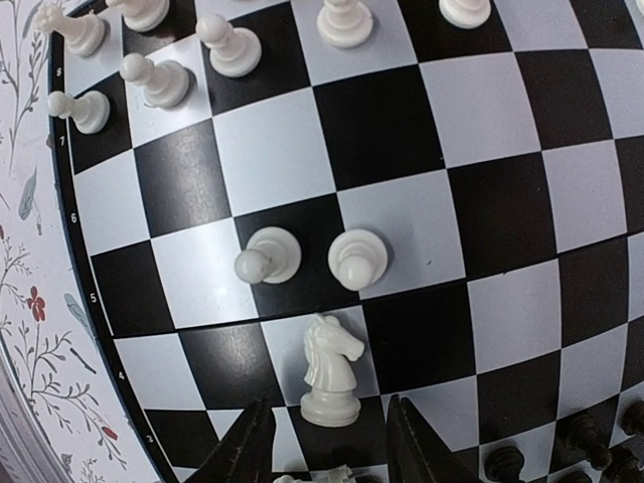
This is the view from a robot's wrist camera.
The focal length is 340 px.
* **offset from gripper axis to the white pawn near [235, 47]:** 26 mm to the left, then 100 mm up
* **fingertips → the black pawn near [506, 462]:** 70 mm
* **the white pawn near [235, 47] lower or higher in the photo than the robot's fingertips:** higher
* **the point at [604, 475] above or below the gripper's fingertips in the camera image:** below
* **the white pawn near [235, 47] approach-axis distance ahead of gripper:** 36 mm
